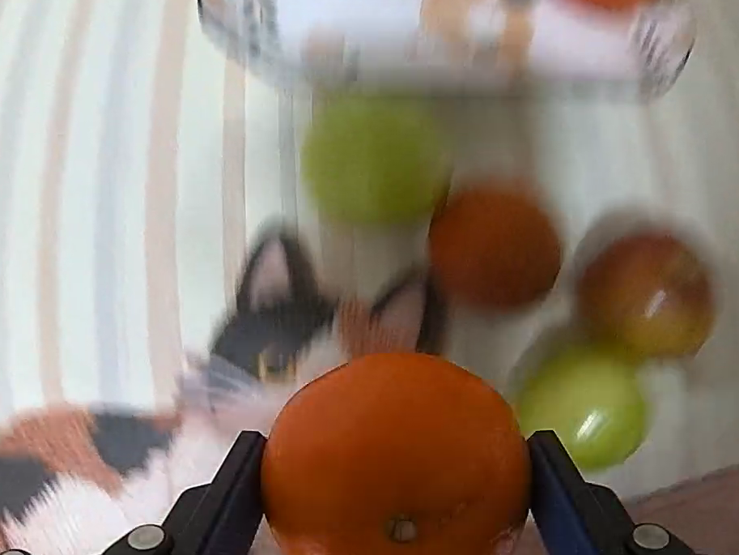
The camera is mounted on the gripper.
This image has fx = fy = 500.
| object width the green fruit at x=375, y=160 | 5.5 cm |
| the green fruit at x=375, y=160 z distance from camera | 16.9 cm |
